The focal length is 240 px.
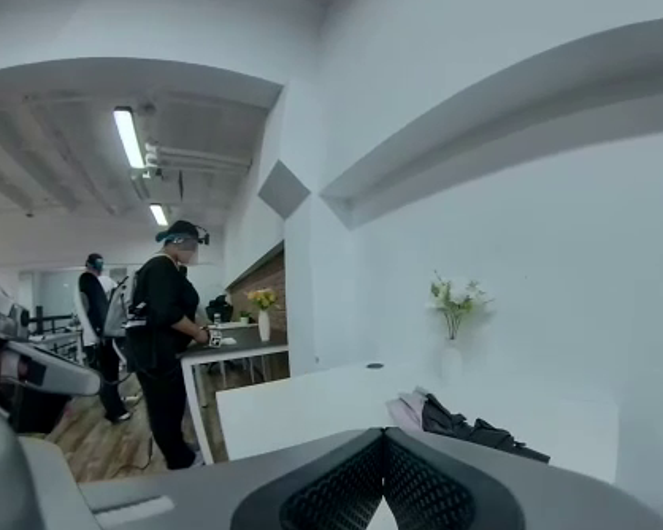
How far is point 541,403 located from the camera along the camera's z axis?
0.33 m

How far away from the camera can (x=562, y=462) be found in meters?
0.16

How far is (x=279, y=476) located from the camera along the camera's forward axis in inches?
2.18

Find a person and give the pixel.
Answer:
[167,322]

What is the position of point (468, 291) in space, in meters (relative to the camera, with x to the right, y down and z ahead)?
(0.276, 0.046, 0.431)

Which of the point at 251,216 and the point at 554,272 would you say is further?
the point at 251,216

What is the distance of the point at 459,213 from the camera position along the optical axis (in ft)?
2.05

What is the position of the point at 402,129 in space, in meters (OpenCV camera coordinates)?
(0.185, -0.396, 0.643)

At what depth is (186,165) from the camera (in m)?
3.16

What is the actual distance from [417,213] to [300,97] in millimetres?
888

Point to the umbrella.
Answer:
(468, 424)

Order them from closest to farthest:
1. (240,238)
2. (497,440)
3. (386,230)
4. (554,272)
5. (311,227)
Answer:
(497,440) < (554,272) < (386,230) < (311,227) < (240,238)

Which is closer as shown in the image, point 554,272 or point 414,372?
point 554,272

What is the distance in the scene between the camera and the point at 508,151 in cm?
49.8

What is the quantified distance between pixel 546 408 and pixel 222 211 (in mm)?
6093

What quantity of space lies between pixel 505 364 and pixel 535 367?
0.256 ft

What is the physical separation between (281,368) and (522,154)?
2382 millimetres

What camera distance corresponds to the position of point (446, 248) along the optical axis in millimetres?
656

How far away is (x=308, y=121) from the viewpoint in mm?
1141
